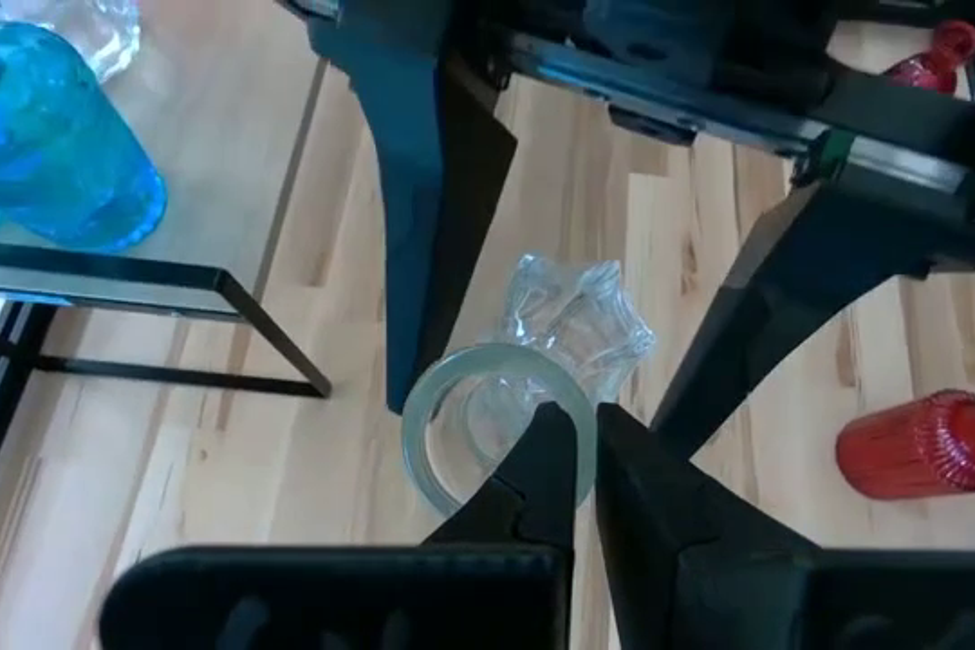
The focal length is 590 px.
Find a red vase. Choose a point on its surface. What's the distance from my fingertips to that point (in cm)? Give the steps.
Where the fingertips would meet: pixel (590, 432), depth ≈ 11.0 cm
Red vase: pixel (936, 445), depth ≈ 32.1 cm
Ahead = object depth - fingertip depth = 32.1 - 11.0 = 21.1 cm
Right of the fingertips ≈ 21.1 cm
Down from the fingertips ≈ 4.5 cm
Total distance = √(ahead² + right² + down²) = √(21.1² + 21.1² + 4.5²) = 30.2 cm
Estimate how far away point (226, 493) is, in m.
0.380
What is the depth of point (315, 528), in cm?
37.6
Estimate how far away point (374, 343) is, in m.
0.420
